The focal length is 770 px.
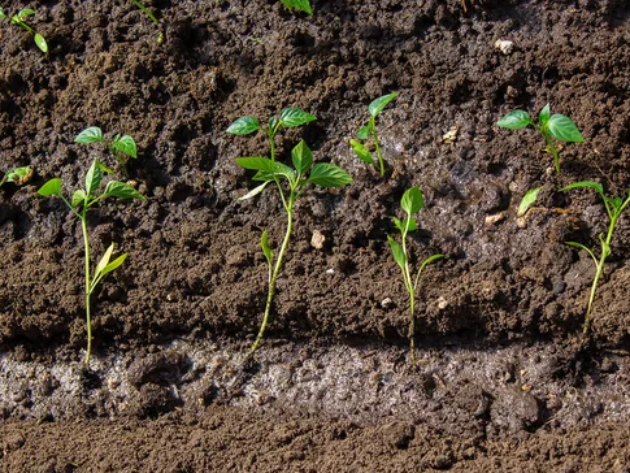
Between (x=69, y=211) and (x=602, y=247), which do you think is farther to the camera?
(x=69, y=211)

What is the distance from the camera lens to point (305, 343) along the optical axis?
84.8 inches

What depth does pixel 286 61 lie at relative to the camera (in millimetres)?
2446

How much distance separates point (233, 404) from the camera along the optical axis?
6.87 feet

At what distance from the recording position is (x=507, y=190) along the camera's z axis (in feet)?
7.10

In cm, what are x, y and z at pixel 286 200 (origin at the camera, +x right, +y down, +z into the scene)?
(-9, -11, 229)

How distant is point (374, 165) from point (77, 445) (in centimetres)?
113

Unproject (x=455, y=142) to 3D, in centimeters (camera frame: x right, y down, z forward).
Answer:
(41, -28, 226)

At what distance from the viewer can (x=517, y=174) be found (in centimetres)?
217

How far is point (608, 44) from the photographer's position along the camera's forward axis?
2235 millimetres

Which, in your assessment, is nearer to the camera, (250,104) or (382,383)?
(382,383)

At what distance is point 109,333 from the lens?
2.25 m

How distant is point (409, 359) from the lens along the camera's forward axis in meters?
2.07

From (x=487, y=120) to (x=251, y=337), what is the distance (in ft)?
3.08

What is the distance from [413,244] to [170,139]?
85 cm

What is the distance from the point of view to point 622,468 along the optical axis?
1694 millimetres

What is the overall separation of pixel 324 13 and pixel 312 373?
1177 mm

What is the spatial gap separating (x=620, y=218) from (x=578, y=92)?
402 mm

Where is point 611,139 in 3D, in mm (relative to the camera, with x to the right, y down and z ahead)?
(817, -267, 2114)

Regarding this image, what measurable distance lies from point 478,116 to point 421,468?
1047 millimetres
